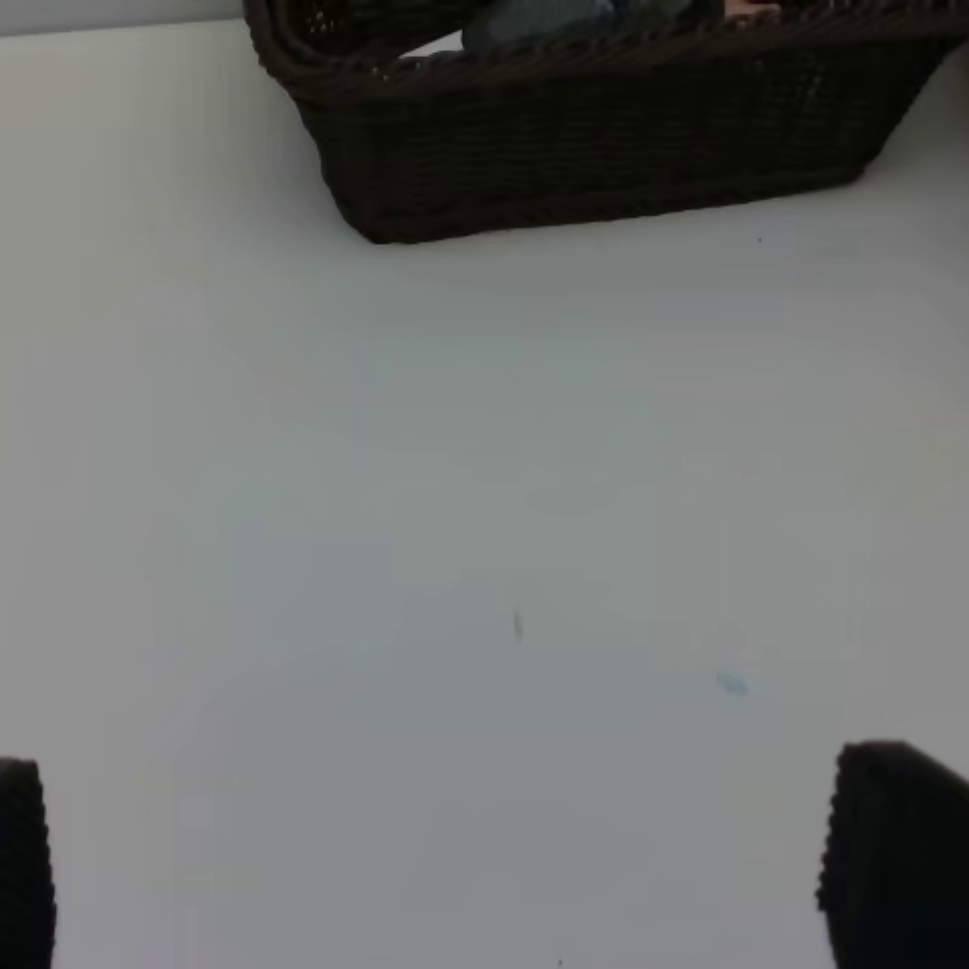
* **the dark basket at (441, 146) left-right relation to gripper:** right
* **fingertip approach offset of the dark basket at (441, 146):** 14.1 inches
